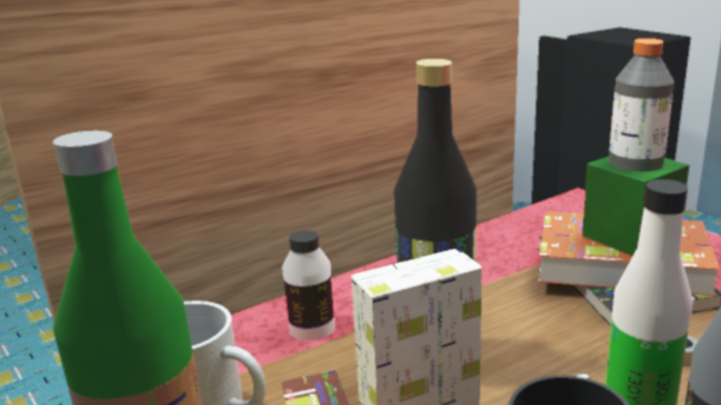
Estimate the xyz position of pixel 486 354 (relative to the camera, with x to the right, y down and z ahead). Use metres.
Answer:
(0.131, 0.157, 0.719)

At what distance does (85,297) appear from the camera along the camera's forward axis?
0.436 meters

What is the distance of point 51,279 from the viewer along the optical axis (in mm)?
871

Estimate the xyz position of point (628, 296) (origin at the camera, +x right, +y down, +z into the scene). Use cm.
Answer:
(20.7, 7.3, 52.6)

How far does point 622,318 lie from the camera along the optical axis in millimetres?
534

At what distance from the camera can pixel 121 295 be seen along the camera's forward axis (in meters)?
0.437

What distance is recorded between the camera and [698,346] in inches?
18.10

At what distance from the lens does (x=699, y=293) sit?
765 millimetres

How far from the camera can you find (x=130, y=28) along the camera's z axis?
2.761 ft

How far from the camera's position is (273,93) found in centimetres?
96.3

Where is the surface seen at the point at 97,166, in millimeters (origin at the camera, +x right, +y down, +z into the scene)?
(-144, -20, 421)

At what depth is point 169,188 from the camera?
919 millimetres
